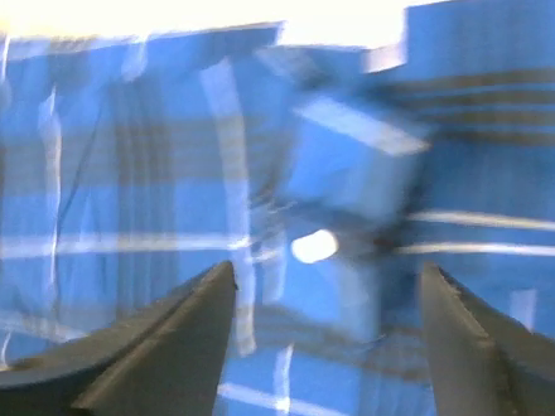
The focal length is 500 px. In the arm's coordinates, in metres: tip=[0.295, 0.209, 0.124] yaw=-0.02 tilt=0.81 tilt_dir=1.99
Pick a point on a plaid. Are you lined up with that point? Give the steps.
Plaid: pixel (107, 169)
Going straight down, the gripper lands at: (415, 223)
Error right in the picture ~ -0.184 m
Error up in the picture ~ 0.021 m
Picture right, in the arm's axes = (cos(yaw), sin(yaw)) = (cos(-0.02), sin(-0.02)) = (1.000, -0.020)
Picture up, in the arm's axes = (-sin(yaw), cos(yaw)) = (0.020, 1.000)
Move = error right * picture right + error up * picture up = -0.184 * (1.000, -0.020) + 0.021 * (0.020, 1.000) = (-0.184, 0.025) m
Target = tip + move = (0.295, 0.209) + (-0.184, 0.025) = (0.111, 0.234) m
Length of the move = sqrt((-0.184)**2 + 0.025**2) = 0.186 m
Lined up (within 0.02 m)? 0.186 >= 0.02, so no
